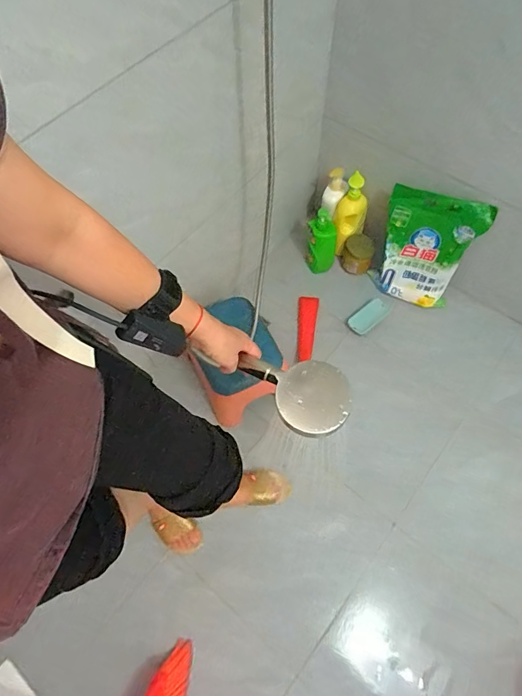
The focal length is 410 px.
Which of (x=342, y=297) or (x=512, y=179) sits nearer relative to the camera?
(x=512, y=179)

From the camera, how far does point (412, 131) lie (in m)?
1.07

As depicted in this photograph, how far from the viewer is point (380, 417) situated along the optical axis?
46.44 inches

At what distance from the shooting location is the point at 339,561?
3.321ft

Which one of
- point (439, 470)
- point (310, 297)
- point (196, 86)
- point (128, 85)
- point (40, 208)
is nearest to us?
point (40, 208)

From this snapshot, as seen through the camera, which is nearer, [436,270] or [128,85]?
[128,85]

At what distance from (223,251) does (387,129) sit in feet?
1.79

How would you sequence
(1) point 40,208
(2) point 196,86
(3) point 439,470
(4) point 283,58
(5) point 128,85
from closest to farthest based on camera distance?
(1) point 40,208 → (5) point 128,85 → (2) point 196,86 → (4) point 283,58 → (3) point 439,470

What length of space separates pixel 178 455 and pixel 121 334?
227 millimetres

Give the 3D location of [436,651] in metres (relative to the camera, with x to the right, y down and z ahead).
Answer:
(0.404, 0.700, 0.948)

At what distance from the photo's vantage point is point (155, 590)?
3.354 feet

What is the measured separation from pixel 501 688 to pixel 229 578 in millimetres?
655

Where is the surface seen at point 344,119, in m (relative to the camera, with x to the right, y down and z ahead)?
(0.231, -0.629, 1.133)

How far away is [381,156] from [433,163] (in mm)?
147

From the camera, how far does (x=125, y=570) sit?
3.413ft

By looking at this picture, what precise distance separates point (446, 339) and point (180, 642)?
1.07 meters

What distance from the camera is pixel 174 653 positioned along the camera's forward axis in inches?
36.19

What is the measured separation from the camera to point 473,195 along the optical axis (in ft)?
3.55

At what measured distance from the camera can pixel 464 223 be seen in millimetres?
1078

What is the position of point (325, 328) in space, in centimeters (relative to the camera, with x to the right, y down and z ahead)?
(20.2, -6.3, 129.8)

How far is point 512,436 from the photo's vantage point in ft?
3.81

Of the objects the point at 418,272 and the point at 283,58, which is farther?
the point at 418,272

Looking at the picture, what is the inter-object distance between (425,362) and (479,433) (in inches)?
9.66
